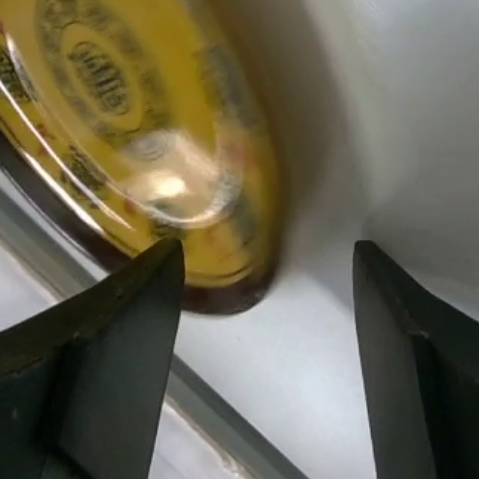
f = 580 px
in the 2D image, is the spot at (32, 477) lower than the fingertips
yes
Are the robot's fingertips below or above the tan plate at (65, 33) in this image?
below
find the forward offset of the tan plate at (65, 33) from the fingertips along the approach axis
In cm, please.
5.1
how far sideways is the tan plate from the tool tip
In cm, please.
5.6 left
